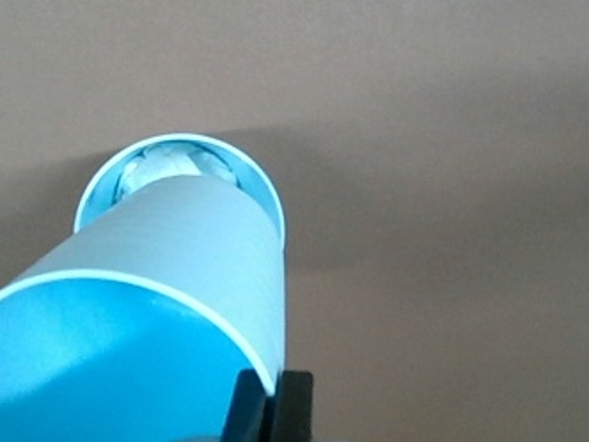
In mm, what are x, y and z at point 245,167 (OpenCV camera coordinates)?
(-20, -22, 288)

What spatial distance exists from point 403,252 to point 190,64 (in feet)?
0.470

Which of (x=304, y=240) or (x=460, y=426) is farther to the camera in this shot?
(x=460, y=426)

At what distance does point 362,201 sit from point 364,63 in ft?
0.226

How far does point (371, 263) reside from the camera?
1.166 ft

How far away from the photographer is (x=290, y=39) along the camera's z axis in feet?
1.060

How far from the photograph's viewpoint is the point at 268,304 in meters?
0.180

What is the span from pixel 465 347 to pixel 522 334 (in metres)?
0.034

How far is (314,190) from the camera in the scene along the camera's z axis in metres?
0.341

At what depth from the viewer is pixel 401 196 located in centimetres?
35.0

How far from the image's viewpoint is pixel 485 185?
35.8 cm

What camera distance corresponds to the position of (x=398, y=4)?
32.8cm

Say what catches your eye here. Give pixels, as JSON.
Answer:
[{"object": "standing cup", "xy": [172, 171]}]

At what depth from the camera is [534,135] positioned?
357mm

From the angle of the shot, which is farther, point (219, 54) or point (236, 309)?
point (219, 54)

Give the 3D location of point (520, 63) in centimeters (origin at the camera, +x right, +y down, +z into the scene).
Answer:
(11.7, -8.2, 34.6)

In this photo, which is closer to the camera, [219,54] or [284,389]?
[284,389]
